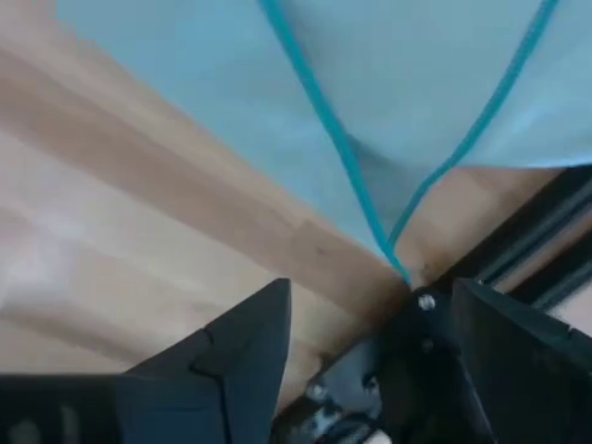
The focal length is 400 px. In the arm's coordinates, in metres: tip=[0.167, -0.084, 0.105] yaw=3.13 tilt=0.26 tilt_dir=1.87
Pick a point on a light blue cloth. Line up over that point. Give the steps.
Light blue cloth: at (361, 94)
Going straight down, the gripper lands at: (339, 138)
Gap right in the picture ~ 0.011 m
Gap up in the picture ~ 0.019 m
Picture right, in the arm's axes = (cos(yaw), sin(yaw)) = (cos(3.13), sin(3.13)) = (-1.000, 0.012)
Picture up, in the arm's axes = (-sin(yaw), cos(yaw)) = (-0.012, -1.000)
Move = gap right * picture right + gap up * picture up = 0.011 * (-1.000, 0.012) + 0.019 * (-0.012, -1.000) = (-0.011, -0.019) m
New position = tip + move = (0.167, -0.084) + (-0.011, -0.019) = (0.156, -0.103) m
Length of the move = sqrt((-0.011)**2 + (-0.019)**2) = 0.022 m
Lined up to begin with (within 0.02 m)? 0.022 >= 0.02, so no
